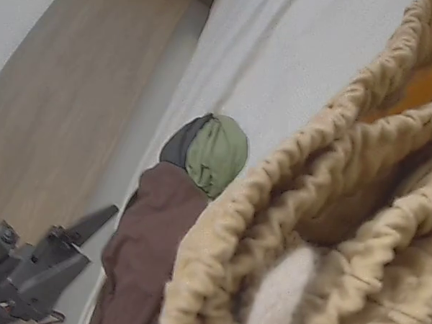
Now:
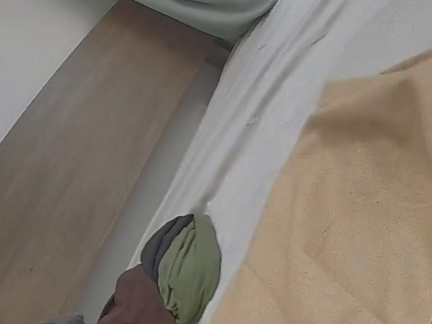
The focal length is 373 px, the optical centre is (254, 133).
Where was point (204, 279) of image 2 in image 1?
[236, 154]
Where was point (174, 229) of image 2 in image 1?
[196, 125]
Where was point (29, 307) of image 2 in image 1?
[37, 222]
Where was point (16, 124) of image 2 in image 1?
[18, 50]
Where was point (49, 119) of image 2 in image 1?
[49, 45]
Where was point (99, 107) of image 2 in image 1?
[97, 35]
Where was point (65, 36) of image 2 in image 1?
out of view
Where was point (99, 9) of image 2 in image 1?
out of view
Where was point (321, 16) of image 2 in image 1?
out of view
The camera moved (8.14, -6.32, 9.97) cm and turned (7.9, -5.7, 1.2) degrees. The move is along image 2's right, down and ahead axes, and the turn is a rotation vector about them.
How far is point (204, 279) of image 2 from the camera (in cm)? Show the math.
Match in image 1: (236, 154)
Lens distortion: too large to triangulate
Depth ~ 39.7 cm
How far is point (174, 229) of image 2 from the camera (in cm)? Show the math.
Match in image 1: (196, 125)
Lens distortion: small
Without the rotation = (196, 125) rotated by (-7.9, 5.7, -1.2) degrees = (234, 177)
Parallax in x = 234 - 174 = 60 px
Pixels from centre = 234 - 254 = -20 px
Depth = (focal length * move right - pixels from centre * move ahead) / parallax = (373 * 8.14 - (-20) * 9.97) / 60 = (3036.22 - (-199.4)) / 60 = 3235.62 / 60 = 53.9 cm
